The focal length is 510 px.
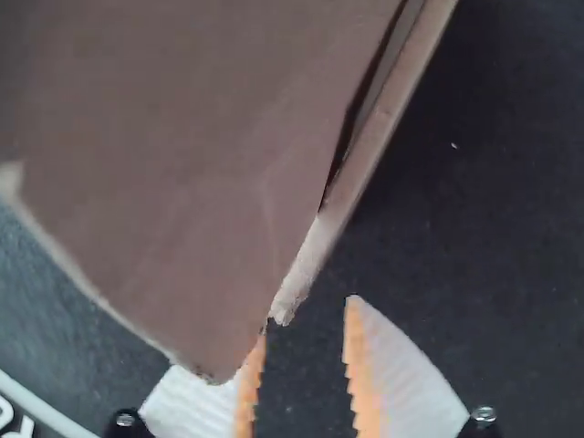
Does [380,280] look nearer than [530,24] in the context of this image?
No

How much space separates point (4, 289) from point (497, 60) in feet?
1.00

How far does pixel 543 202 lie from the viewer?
18.2cm

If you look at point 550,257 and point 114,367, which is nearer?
point 550,257

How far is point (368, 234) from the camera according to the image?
0.20 meters

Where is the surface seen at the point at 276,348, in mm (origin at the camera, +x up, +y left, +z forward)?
(-54, 10, 227)

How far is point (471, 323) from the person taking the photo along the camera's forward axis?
202 mm

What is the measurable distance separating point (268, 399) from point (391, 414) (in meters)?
0.14

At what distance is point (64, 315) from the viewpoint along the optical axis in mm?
258

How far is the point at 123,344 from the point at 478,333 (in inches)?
7.09

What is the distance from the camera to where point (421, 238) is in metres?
0.20

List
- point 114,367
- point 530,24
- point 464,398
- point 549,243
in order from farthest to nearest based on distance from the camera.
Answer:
1. point 114,367
2. point 464,398
3. point 549,243
4. point 530,24

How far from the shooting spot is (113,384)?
0.859 ft

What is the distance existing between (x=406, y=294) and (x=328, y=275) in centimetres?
3.4

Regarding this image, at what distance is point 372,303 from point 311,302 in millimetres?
27

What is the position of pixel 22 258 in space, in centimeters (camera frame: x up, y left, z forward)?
(-1.7, 16.5, 25.7)

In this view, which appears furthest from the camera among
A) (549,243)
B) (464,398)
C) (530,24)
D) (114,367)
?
(114,367)

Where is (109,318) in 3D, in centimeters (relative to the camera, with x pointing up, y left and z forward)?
(-4.7, 10.2, 24.9)

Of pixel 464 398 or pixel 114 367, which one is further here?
pixel 114 367

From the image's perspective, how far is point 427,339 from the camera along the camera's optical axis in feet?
0.68

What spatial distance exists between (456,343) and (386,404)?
0.11 meters

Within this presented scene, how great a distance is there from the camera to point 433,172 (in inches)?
7.51

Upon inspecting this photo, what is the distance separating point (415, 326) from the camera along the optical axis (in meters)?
0.21
